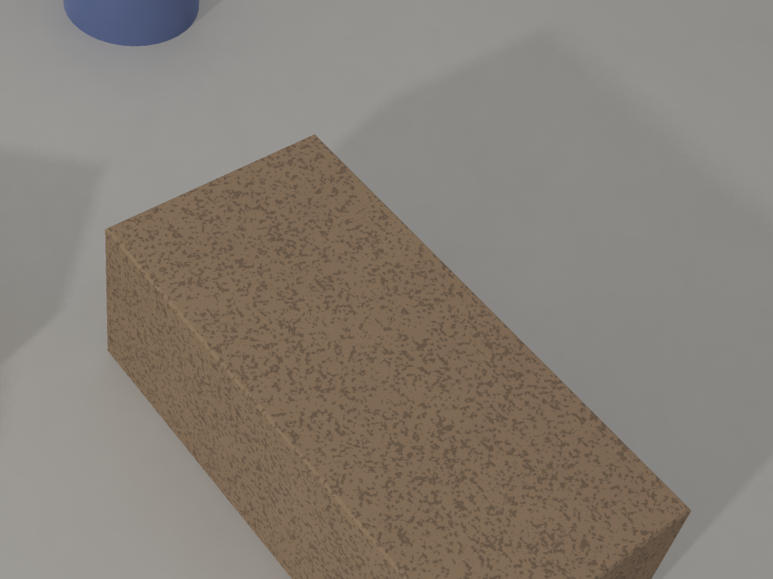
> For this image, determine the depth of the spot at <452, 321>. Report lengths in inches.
17.8
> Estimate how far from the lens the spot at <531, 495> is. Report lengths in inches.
16.2
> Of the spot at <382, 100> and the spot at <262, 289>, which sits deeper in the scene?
spot at <382, 100>
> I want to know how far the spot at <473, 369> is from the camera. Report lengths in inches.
17.3
